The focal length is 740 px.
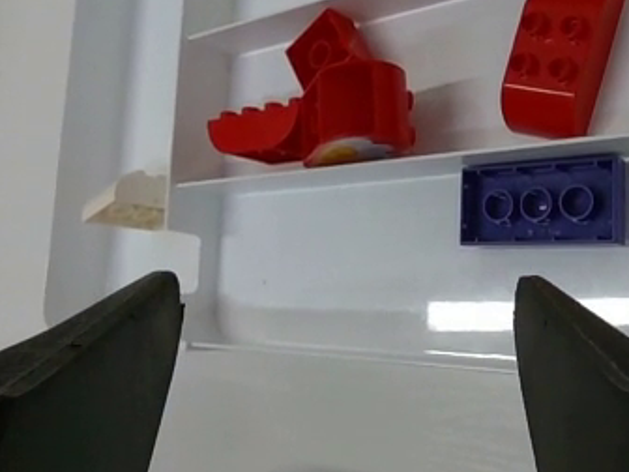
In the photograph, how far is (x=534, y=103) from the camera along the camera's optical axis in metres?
0.269

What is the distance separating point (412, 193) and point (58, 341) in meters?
0.232

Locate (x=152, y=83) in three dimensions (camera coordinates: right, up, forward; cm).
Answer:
(-10.1, 9.6, 46.5)

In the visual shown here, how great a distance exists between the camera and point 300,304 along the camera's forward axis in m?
0.361

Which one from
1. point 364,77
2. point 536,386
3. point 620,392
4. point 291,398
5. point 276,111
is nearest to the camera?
point 620,392

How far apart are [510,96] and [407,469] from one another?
6.36 inches

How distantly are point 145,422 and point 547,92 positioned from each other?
195mm

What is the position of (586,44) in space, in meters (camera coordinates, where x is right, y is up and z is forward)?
(0.099, 0.069, 0.256)

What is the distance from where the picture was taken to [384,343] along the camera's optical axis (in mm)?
326

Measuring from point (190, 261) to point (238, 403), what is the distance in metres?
0.085

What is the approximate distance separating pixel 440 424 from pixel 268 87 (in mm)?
195

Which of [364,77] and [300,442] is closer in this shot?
[364,77]

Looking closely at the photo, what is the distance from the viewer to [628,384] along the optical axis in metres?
0.088

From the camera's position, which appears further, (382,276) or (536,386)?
(382,276)

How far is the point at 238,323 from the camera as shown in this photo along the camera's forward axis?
38.8 cm

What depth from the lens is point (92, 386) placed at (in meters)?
0.109

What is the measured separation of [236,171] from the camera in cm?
40.0

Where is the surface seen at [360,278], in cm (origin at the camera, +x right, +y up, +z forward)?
(2.1, -1.9, 33.8)

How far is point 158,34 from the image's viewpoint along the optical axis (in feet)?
1.534

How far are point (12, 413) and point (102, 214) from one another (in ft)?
1.106

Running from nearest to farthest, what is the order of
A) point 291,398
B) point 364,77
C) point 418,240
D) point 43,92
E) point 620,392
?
point 620,392, point 364,77, point 418,240, point 291,398, point 43,92

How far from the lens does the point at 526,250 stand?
0.933 ft
